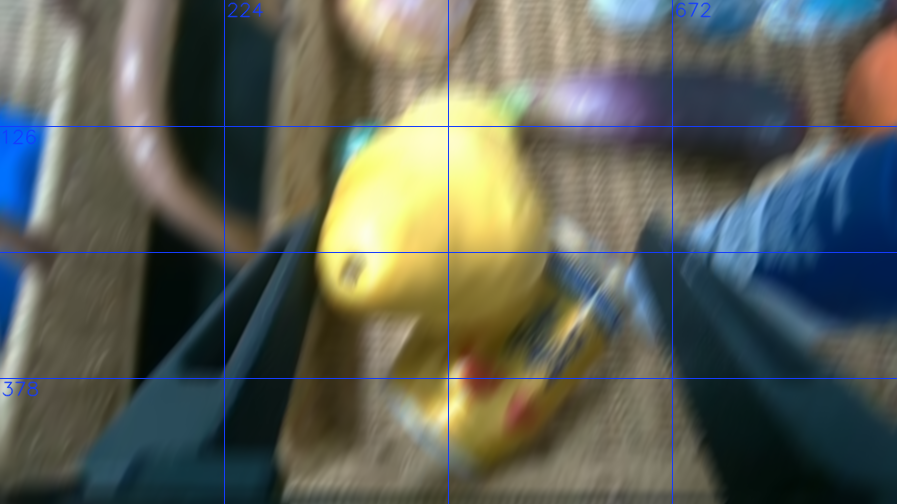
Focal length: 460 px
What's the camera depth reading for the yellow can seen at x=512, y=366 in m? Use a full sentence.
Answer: The depth at the yellow can seen at x=512, y=366 is 0.163 m.
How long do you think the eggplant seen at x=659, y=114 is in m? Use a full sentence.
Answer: Judging from the image, the eggplant seen at x=659, y=114 is about 0.142 m long.
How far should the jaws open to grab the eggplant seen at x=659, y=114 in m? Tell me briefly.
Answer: The eggplant seen at x=659, y=114 measures 0.041 m across.
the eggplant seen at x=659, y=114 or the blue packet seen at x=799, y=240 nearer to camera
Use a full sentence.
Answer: When the eggplant seen at x=659, y=114 and the blue packet seen at x=799, y=240 are compared by distance to the camera, the closer is the blue packet.
